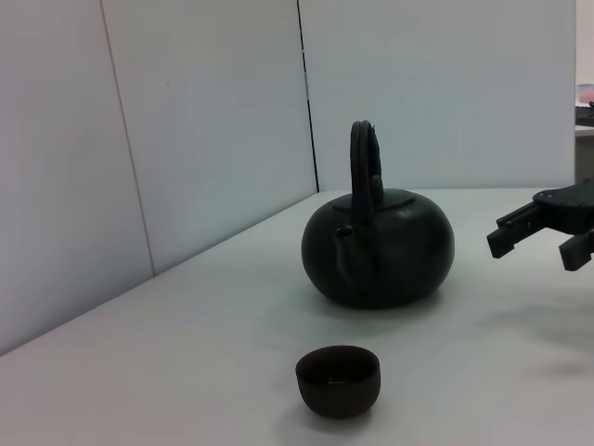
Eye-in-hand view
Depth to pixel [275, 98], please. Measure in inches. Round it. 34 in
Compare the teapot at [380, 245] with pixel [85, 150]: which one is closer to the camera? the teapot at [380, 245]
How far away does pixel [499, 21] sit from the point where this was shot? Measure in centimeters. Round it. 77 cm
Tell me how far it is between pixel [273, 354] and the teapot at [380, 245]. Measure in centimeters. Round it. 12 cm
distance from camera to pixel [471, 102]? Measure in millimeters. 824 mm
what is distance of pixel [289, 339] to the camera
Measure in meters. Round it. 0.45 m
